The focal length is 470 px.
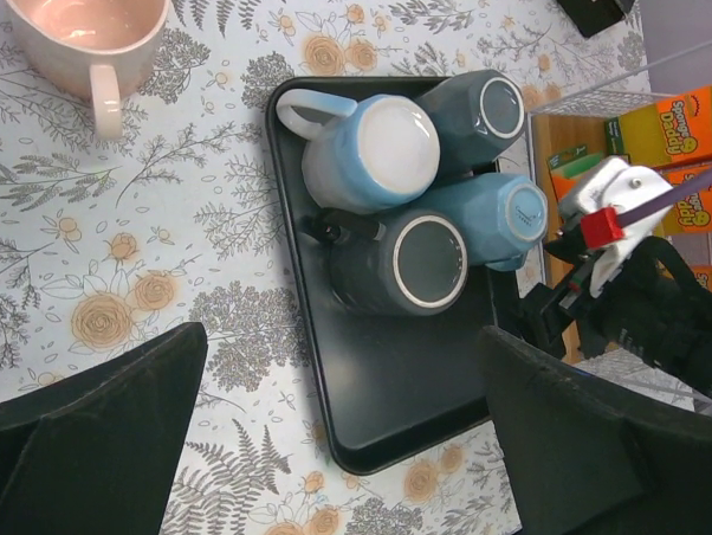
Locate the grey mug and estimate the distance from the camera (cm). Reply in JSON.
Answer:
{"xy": [407, 262], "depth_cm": 34.7}

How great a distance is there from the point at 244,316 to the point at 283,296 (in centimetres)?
3.7

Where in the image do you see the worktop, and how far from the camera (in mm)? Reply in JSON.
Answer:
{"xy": [117, 262], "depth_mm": 332}

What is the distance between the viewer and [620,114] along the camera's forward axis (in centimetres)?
56.1

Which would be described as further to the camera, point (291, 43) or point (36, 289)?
point (291, 43)

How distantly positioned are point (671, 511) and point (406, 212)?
30.1 cm

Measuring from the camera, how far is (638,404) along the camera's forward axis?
0.273 ft

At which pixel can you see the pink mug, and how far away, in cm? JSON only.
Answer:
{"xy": [88, 37], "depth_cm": 32.4}

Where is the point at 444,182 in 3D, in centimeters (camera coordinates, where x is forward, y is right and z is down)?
(41.8, 7.8, -7.5)

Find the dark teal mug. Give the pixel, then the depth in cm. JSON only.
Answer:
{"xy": [484, 114], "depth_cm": 35.4}

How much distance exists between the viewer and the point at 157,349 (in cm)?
11.4

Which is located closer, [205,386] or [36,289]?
[36,289]

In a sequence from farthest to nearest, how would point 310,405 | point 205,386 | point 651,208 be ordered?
point 310,405 → point 205,386 → point 651,208

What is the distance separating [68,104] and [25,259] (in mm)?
112

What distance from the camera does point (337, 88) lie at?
402 millimetres

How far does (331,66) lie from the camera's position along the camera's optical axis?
420mm

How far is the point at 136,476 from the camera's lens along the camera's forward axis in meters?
0.10

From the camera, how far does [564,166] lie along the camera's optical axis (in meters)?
0.54

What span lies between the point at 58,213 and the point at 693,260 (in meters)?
0.66

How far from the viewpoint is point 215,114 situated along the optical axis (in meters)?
0.37

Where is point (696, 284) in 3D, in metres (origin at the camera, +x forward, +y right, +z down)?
(0.295, 0.215, 0.011)

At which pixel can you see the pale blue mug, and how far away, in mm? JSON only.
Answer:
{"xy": [371, 149], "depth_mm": 332}
